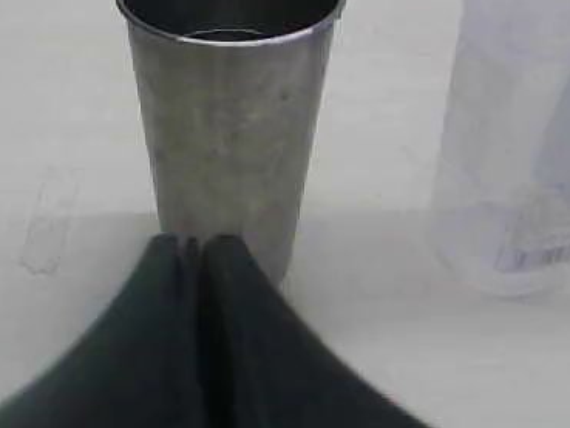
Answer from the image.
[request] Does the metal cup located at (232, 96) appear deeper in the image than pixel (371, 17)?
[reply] No.
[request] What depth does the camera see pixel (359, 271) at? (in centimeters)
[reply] Approx. 37.5 cm.
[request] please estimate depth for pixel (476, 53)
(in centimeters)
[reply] Approx. 31.2 cm.
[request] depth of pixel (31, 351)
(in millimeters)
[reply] Approx. 327 mm.
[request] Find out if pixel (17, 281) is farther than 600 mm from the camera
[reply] No.
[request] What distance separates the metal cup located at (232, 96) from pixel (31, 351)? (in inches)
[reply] Approx. 5.8 in.
